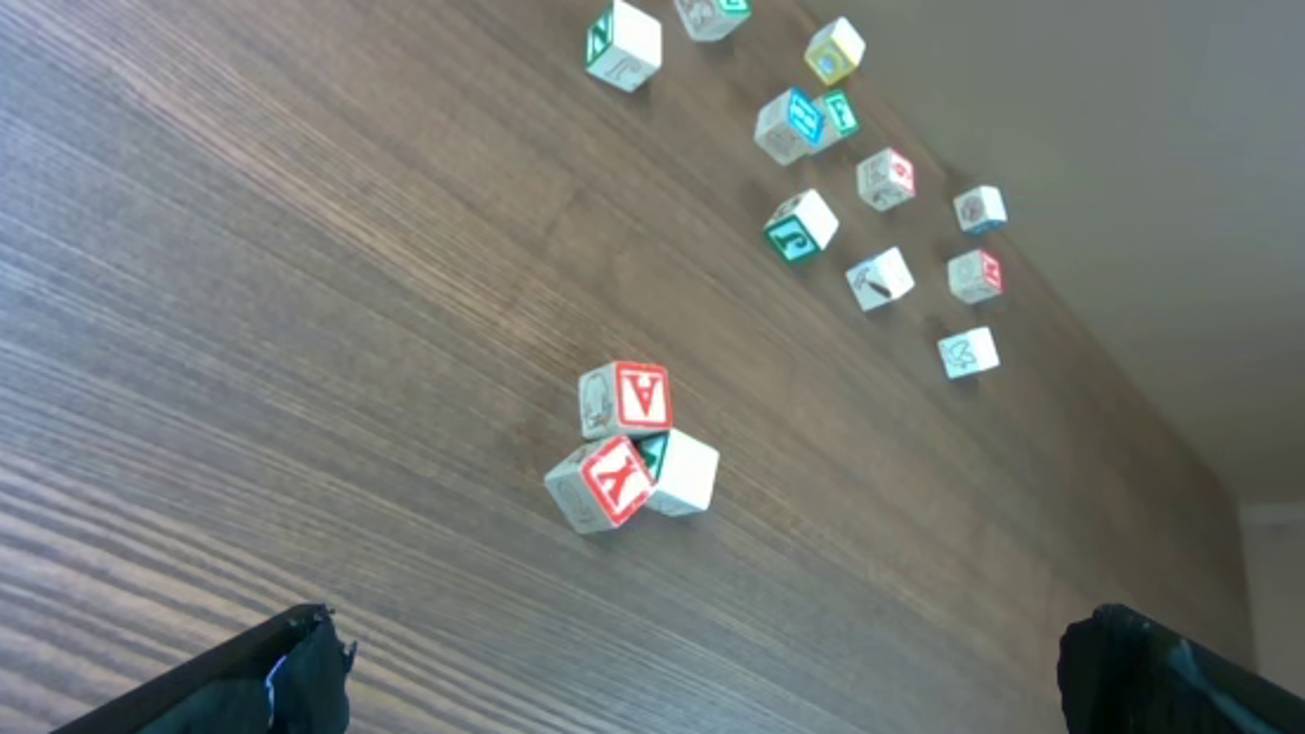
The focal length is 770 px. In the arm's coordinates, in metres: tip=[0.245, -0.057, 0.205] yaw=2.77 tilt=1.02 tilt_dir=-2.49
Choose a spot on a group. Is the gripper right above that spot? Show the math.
Group: pixel (628, 442)
Going straight down, the gripper lands at: (279, 648)
Offset right in the picture ≈ 0.113 m
Offset up in the picture ≈ 0.086 m
Picture right, in the arm's axes = (cos(yaw), sin(yaw)) = (cos(2.77), sin(2.77)) = (-0.932, 0.363)
Picture up, in the arm's axes = (-sin(yaw), cos(yaw)) = (-0.363, -0.932)
Move = offset right × picture right + offset up × picture up = 0.113 × (-0.932, 0.363) + 0.086 × (-0.363, -0.932) = (-0.137, -0.039) m
New position = tip + move = (0.245, -0.057) + (-0.137, -0.039) = (0.108, -0.096) m
Distance to move = √((-0.137)² + (-0.039)²) = 0.142 m
Lined up (within 0.02 m)? 0.142 ≥ 0.02, so no
